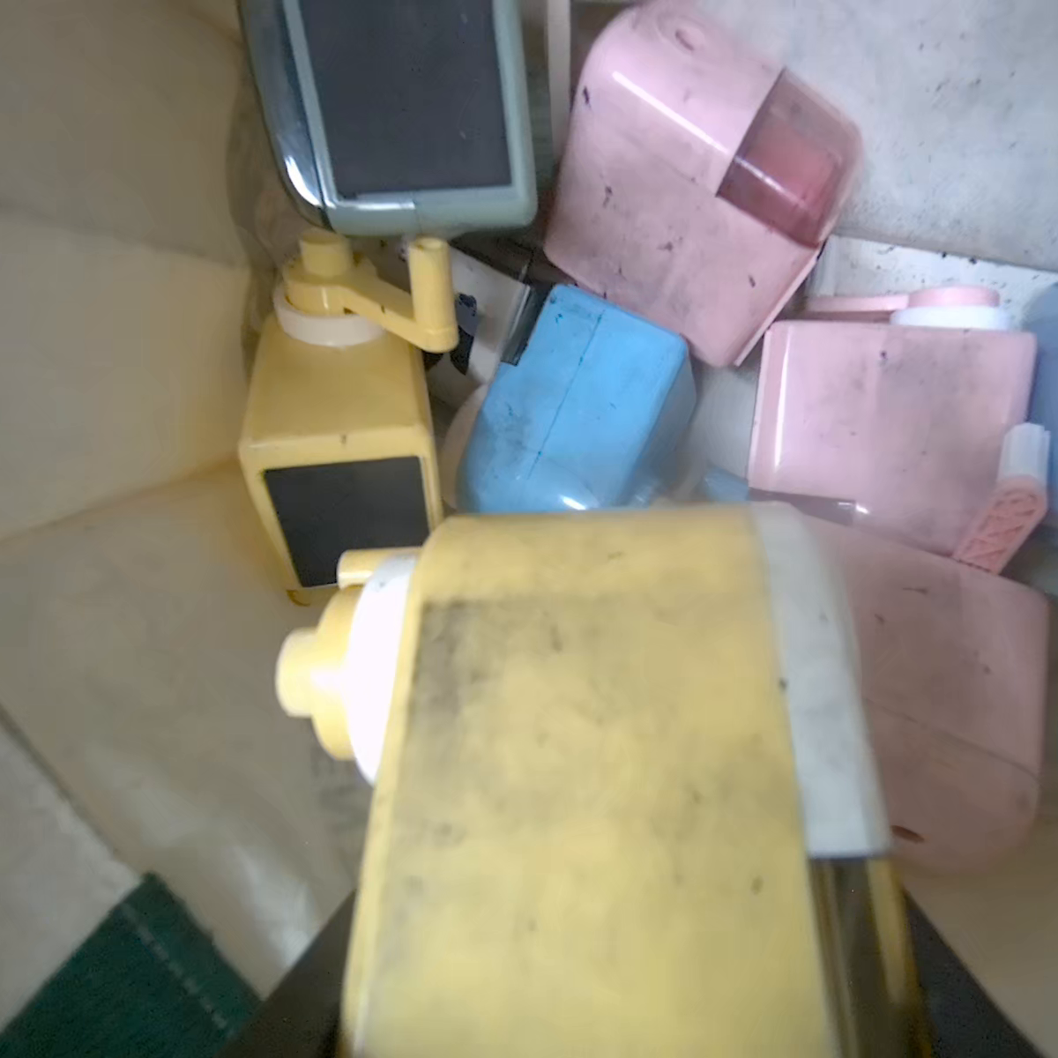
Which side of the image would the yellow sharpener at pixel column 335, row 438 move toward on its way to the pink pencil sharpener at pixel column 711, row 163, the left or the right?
Right

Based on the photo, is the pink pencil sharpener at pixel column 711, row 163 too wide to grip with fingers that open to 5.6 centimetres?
Yes

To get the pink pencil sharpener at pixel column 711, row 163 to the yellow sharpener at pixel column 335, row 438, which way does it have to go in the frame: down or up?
Down

